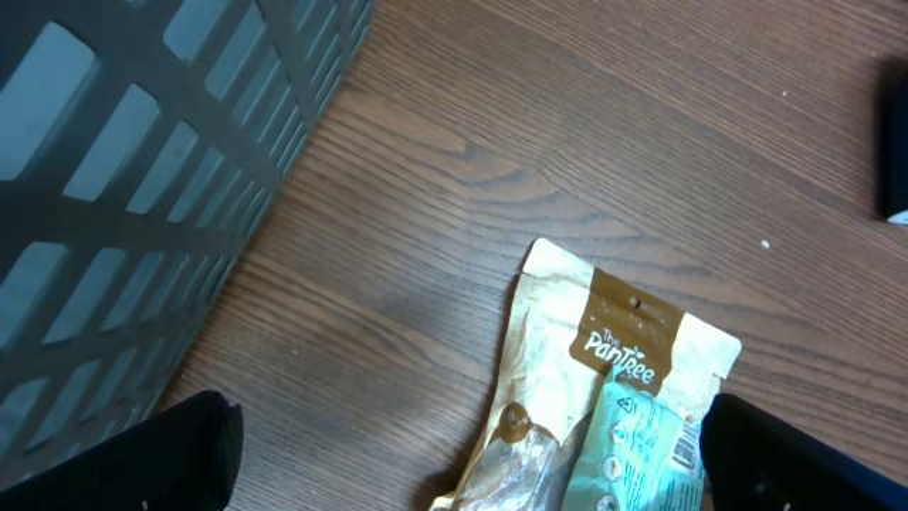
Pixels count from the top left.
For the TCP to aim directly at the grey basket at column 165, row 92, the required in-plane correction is 0.071 m left and 0.059 m up.
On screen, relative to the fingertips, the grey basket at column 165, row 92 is higher.
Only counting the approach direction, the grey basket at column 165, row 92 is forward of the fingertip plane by 0.048 m.
